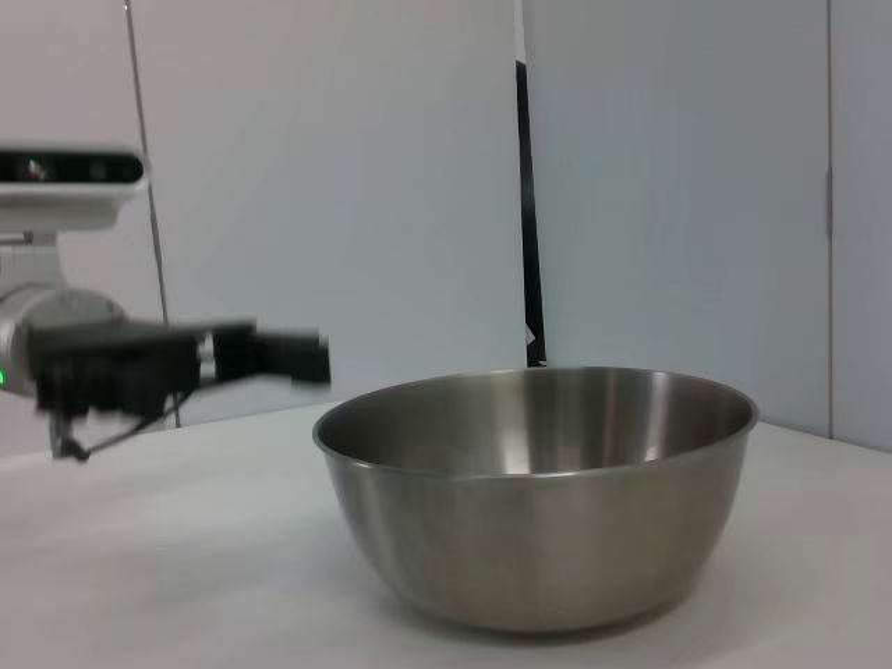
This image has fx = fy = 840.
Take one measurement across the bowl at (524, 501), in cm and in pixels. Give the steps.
Physical size ≈ 17.6 cm
Edge pixels: (339, 500), (732, 500)
Size in pixels = 732 - 339 = 393 px
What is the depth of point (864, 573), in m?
0.433
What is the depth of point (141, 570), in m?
0.492
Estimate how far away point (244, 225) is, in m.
0.835
